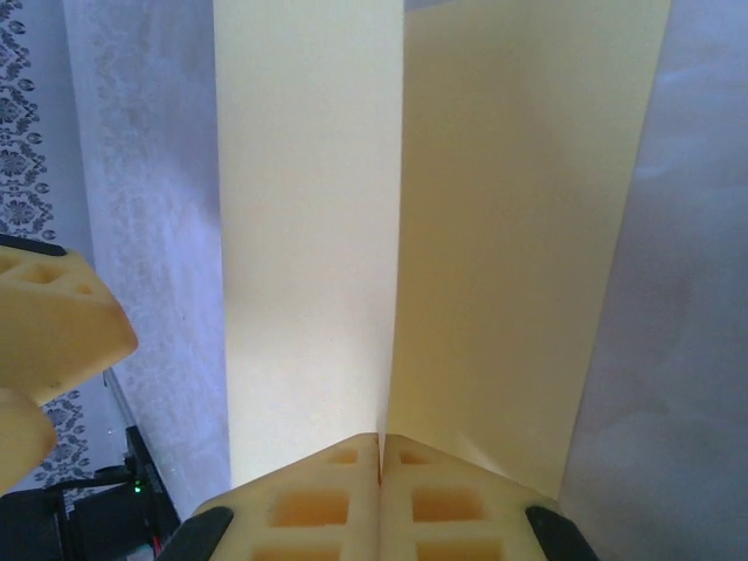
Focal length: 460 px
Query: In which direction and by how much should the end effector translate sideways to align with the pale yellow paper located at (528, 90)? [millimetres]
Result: 26 mm to the right
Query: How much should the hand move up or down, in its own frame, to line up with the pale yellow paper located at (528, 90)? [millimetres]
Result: 68 mm up
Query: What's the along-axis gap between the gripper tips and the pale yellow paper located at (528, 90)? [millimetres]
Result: 16 mm
